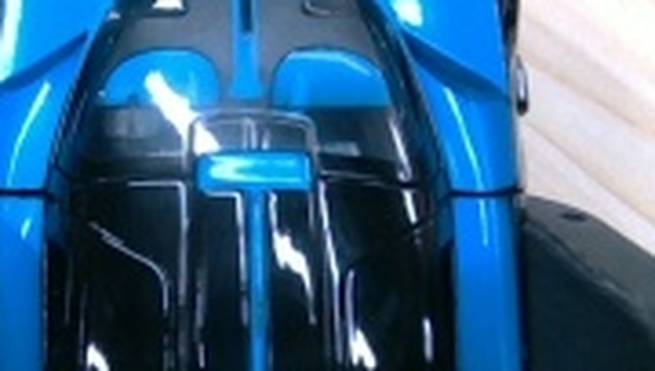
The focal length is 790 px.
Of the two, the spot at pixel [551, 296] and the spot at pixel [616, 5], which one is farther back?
The spot at pixel [616, 5].
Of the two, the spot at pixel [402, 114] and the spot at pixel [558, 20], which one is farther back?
The spot at pixel [558, 20].
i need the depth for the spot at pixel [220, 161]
3.0 in.
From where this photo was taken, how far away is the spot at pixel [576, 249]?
3.3 in.
